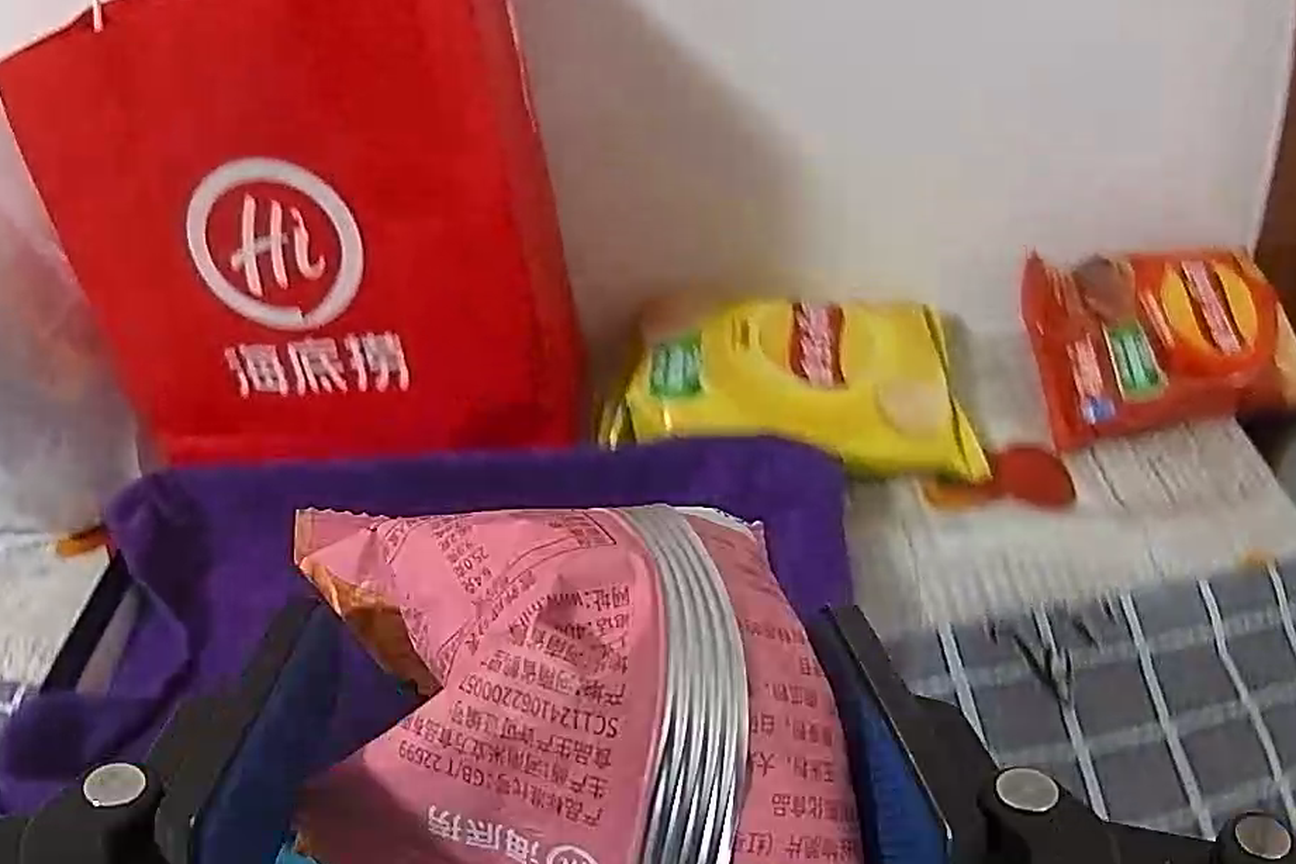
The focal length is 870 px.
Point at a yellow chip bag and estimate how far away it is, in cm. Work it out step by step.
Location: (854, 383)
Endpoints: (638, 368), (954, 394)
Size in pixels = sqrt((954 - 638)^2 + (394 - 368)^2) = 317 px
Physical size ≈ 16.1 cm
Distance from the camera = focal length * physical size / size in pixels = 870 * 16.1 / 317 = 44.2 cm
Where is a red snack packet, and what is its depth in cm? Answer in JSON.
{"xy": [1136, 339], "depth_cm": 39.9}
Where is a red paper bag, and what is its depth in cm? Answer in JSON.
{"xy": [284, 161], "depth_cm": 33.5}
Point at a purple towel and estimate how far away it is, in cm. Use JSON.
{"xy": [206, 542], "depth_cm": 42.2}
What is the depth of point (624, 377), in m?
0.444
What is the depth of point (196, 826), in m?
0.067
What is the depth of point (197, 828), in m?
0.067
